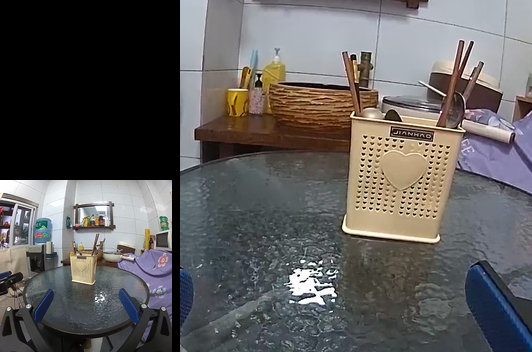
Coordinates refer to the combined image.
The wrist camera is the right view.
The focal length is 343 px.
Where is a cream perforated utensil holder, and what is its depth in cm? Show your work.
Pixel: (399, 178)
Endpoints: (349, 172), (451, 183)
Apparent size = sqrt((451 - 349)^2 + (183 - 172)^2) = 103 px
Actual size ≈ 13.2 cm
Distance from the camera = focal length * actual size / apparent size = 343 * 13.2 / 103 = 44.0 cm
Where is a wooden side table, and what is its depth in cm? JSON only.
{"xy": [246, 130], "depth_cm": 108.3}
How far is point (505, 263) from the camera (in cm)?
40.1
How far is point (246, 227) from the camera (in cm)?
44.7
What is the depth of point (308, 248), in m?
0.412
